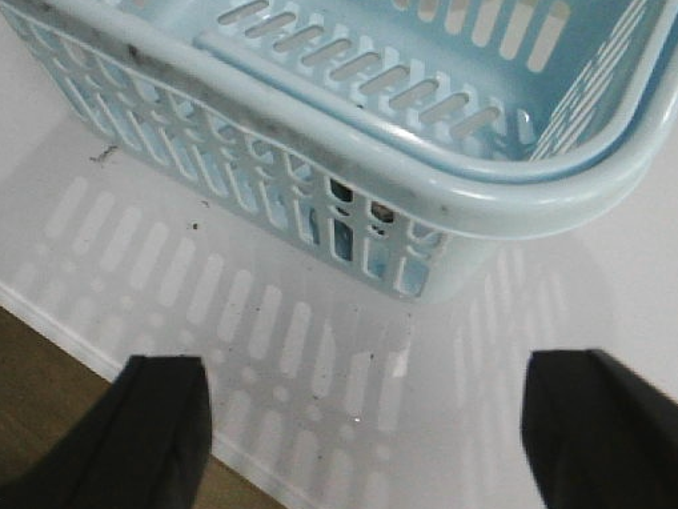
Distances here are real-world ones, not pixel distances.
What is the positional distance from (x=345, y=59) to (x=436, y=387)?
21.7 cm

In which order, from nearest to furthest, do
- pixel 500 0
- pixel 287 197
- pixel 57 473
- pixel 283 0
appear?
1. pixel 57 473
2. pixel 287 197
3. pixel 500 0
4. pixel 283 0

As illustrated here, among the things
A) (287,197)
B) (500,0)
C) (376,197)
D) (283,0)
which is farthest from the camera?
(283,0)

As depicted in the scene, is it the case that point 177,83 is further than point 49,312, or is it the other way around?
point 49,312

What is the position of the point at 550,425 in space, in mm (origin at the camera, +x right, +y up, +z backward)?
(31, -25, -98)

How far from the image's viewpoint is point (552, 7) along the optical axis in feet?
1.18

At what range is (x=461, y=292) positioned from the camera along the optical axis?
14.62 inches

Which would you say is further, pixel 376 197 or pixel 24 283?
pixel 24 283

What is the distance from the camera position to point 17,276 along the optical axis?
0.37 m

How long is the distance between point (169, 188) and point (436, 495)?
225 millimetres

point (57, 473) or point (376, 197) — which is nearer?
point (57, 473)

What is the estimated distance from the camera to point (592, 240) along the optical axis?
386mm

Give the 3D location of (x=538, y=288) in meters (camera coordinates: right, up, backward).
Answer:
(0.114, -0.019, -0.373)

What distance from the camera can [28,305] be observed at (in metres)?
0.36

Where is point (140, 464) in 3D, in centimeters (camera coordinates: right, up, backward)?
(-2.5, -2.6, -8.5)

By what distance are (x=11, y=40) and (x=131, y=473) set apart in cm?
43.2

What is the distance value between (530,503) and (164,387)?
0.910 ft

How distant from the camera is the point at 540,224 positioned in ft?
0.62

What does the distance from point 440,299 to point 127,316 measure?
169 millimetres

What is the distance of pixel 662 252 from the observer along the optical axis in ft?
1.26

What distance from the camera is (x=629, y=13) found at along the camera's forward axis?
0.949 feet

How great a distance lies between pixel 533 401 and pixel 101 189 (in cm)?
33.7

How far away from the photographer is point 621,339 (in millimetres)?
363
